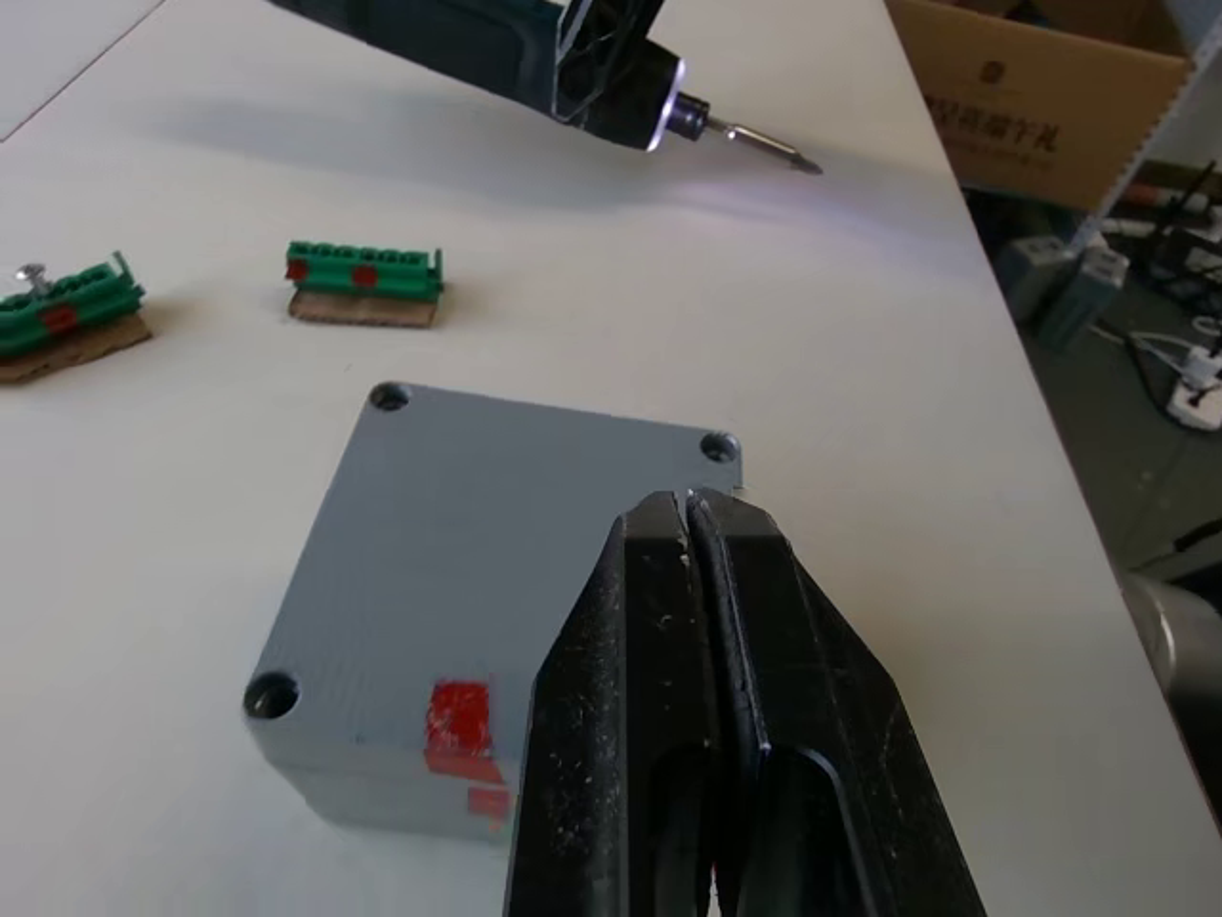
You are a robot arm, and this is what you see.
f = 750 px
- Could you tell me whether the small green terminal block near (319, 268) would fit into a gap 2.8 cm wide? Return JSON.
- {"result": true}
